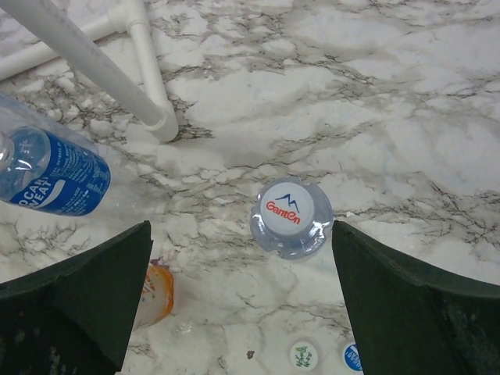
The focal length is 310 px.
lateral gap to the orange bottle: Left by 3.5 inches
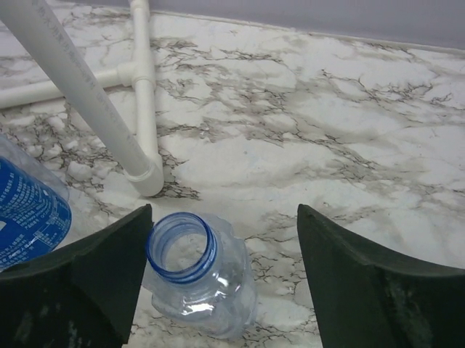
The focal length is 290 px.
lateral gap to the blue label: Left by 5.0 inches
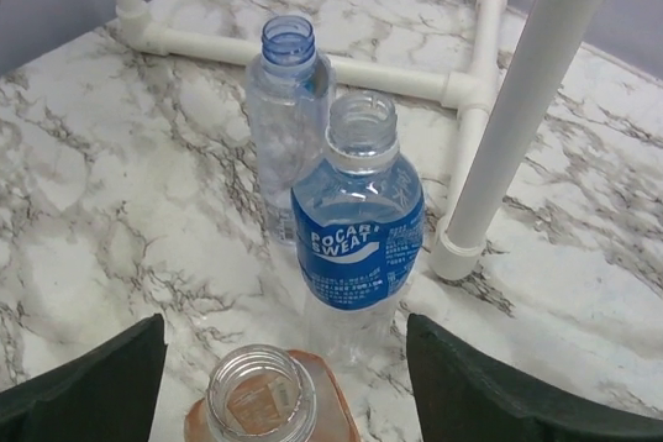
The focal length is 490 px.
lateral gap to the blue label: Right by 1.2 inches
